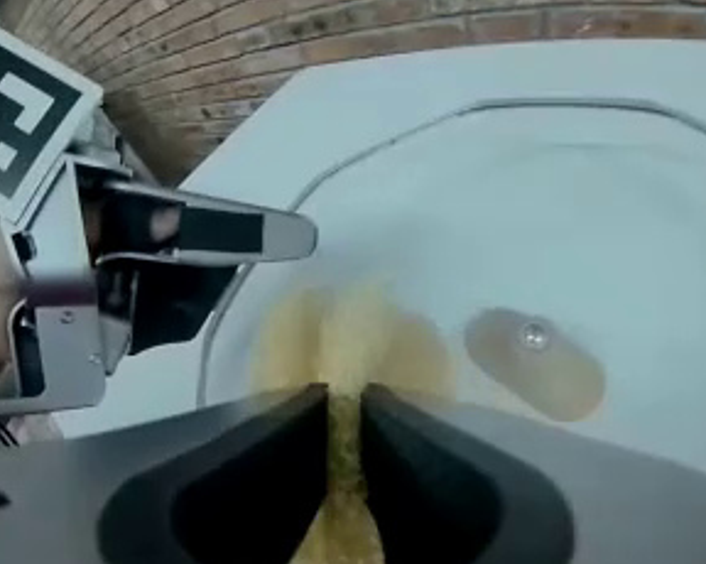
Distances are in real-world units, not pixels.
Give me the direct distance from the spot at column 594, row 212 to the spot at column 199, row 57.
About 104 centimeters.
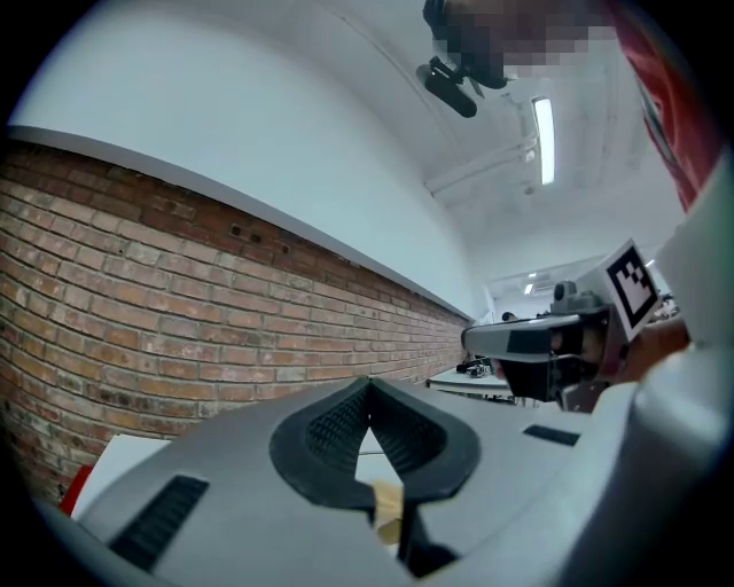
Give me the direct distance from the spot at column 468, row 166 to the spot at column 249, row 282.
About 227 centimeters.
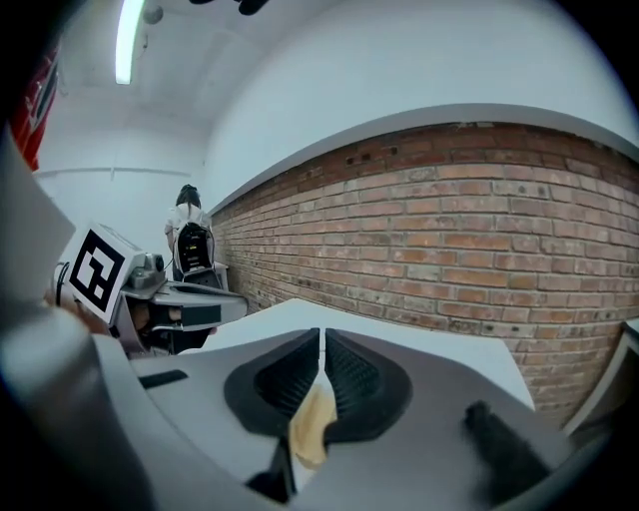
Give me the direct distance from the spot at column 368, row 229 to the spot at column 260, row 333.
About 55 centimeters.
